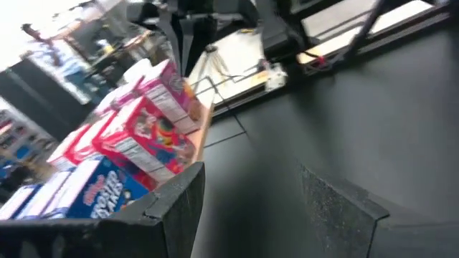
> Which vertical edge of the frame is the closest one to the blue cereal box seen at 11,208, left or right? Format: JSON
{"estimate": "left"}
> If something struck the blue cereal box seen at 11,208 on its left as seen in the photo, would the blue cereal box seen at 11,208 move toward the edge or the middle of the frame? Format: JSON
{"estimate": "the middle"}
